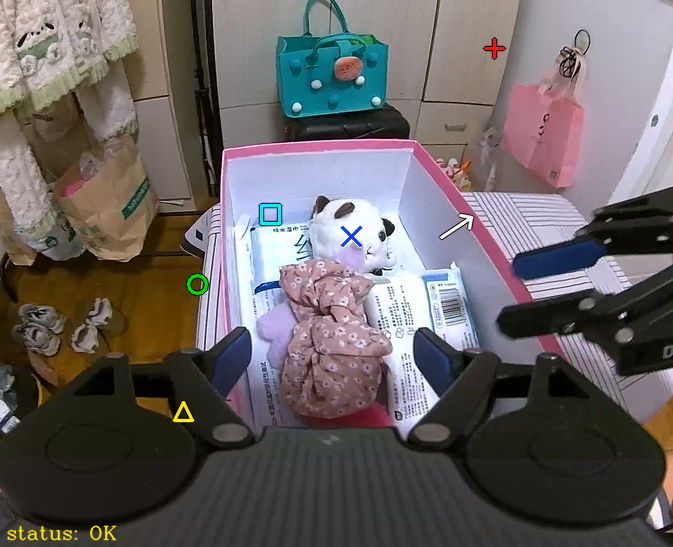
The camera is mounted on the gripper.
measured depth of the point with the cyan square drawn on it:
15 inches
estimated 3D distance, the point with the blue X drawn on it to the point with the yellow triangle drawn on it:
9 inches
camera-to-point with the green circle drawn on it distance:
45 inches
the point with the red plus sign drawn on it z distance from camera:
38 inches
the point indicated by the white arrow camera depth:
11 inches
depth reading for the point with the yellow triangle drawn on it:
3 inches
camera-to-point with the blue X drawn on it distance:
11 inches
